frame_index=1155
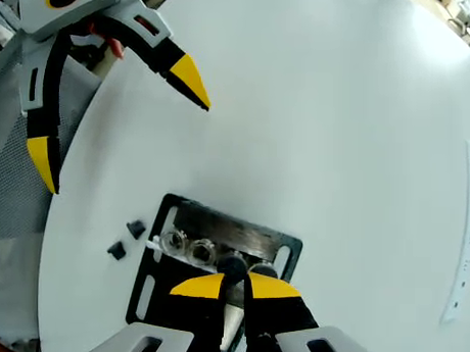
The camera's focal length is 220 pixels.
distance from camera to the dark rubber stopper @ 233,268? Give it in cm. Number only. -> 12.4
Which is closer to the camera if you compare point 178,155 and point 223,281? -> point 223,281
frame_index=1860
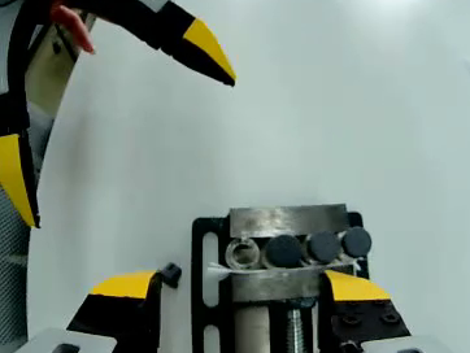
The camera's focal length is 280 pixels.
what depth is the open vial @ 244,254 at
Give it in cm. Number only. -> 16.5
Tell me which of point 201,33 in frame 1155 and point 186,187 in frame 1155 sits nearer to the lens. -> point 186,187 in frame 1155
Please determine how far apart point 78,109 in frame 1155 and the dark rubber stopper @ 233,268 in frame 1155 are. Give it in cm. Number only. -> 28.6
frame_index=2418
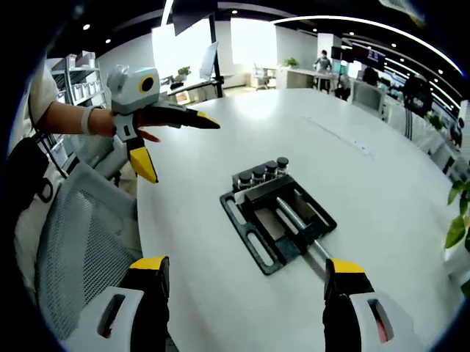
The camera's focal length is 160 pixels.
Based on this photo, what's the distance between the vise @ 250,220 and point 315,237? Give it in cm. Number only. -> 10.1
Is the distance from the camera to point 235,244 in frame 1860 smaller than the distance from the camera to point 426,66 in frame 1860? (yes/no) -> Yes.
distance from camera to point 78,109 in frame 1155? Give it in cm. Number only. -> 23.5
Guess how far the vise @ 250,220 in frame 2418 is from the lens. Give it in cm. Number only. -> 23.2
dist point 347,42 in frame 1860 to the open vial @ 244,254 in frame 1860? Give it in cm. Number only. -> 29.2
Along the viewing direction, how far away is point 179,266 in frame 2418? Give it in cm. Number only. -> 18.9
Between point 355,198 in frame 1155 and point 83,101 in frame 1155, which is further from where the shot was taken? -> point 83,101 in frame 1155
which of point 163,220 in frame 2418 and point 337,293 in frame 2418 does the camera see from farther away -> point 163,220 in frame 2418
